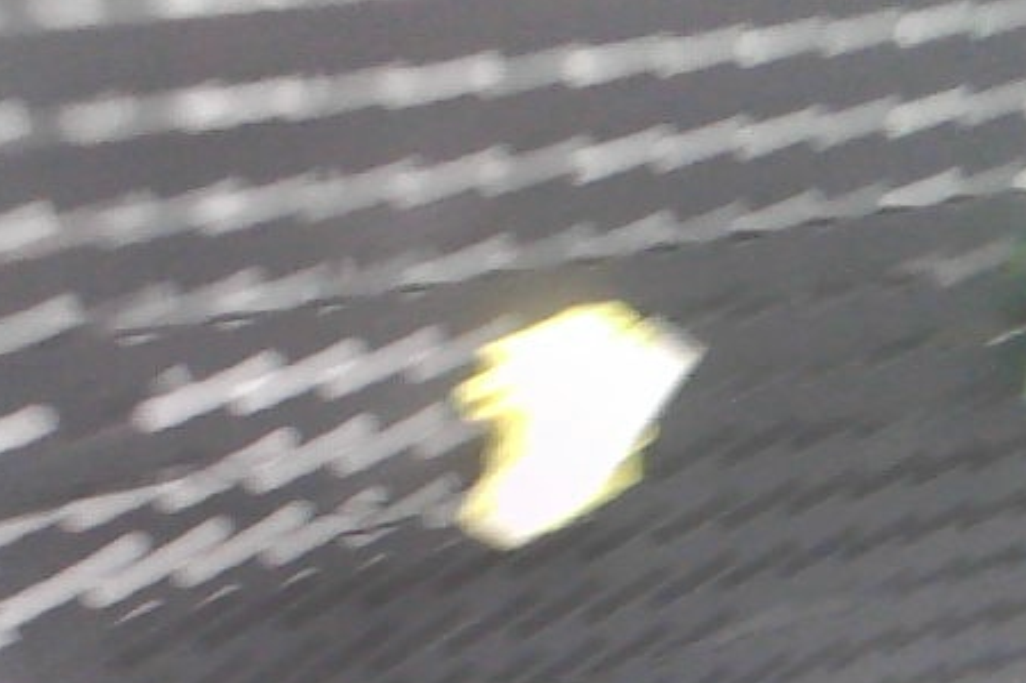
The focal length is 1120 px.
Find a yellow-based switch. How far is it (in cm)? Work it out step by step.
Position in the image: (570, 391)
Endpoints: (491, 544), (614, 302)
Size in pixels = √((614 − 491)² + (544 − 302)²) = 271 px
Actual size ≈ 5.8 cm
Depth = focal length × actual size ÷ size in pixels = 1120 × 5.8 ÷ 271 = 24.0 cm
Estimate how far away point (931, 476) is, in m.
0.263
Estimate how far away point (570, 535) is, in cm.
24.8
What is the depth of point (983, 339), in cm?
24.9
